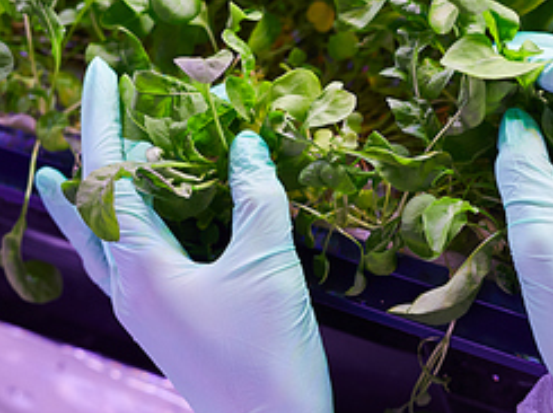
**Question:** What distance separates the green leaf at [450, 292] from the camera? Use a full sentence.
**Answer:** From where the picture was taken, the green leaf at [450, 292] is about 561mm away.

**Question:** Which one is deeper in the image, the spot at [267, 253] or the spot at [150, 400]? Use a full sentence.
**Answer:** Out of the spot at [150, 400] and the spot at [267, 253], the one further from the camera is the spot at [150, 400].

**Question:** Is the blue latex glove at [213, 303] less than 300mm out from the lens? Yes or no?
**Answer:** no

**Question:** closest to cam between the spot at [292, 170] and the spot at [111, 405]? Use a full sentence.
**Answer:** In the comparison between the spot at [292, 170] and the spot at [111, 405], the closer to the camera is the spot at [292, 170].

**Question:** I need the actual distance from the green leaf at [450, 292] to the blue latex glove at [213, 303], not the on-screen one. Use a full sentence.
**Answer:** Measured in 3D, the distance from the green leaf at [450, 292] to the blue latex glove at [213, 303] is 107mm.

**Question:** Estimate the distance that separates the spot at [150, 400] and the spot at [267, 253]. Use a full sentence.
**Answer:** From the spot at [150, 400] to the spot at [267, 253] it is 199mm.

